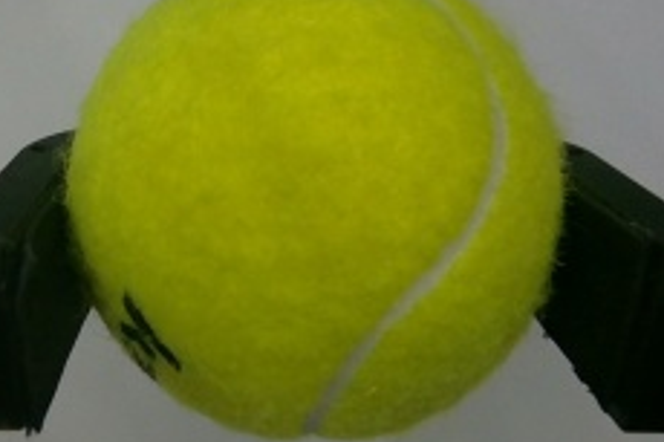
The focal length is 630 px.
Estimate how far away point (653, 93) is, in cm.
21.1
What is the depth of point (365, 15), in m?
0.068
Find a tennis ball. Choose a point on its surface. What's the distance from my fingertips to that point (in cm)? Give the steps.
Where the fingertips would meet: at (296, 171), depth ≈ 11.2 cm
Tennis ball: at (313, 195), depth ≈ 6.2 cm
Forward = object depth - fingertip depth = 6.2 - 11.2 = -5.0 cm
Right of the fingertips ≈ -0.2 cm
Down from the fingertips ≈ -0.1 cm
Distance = sqrt(forward^2 + right^2 + down^2) = sqrt((-5.0)^2 + (-0.2)^2 + (-0.1)^2) = 5.0 cm
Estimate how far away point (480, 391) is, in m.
0.187
